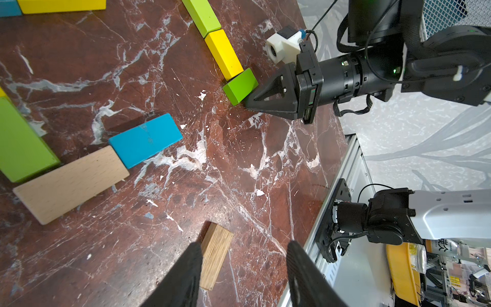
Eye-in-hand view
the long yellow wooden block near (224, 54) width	3.2 centimetres
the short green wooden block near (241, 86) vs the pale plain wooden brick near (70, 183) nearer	the pale plain wooden brick
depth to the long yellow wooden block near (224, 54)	24.6 centimetres
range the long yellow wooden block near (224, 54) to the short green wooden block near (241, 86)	4.5 centimetres
